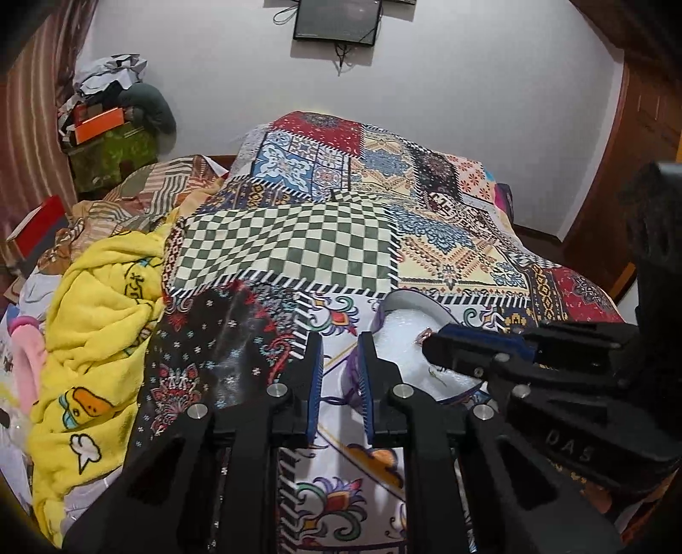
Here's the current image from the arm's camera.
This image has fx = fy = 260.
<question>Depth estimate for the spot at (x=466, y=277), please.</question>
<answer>About 0.253 m</answer>
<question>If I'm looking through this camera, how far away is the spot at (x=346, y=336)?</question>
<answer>About 0.196 m</answer>
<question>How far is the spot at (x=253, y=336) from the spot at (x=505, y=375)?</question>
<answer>About 0.174 m</answer>
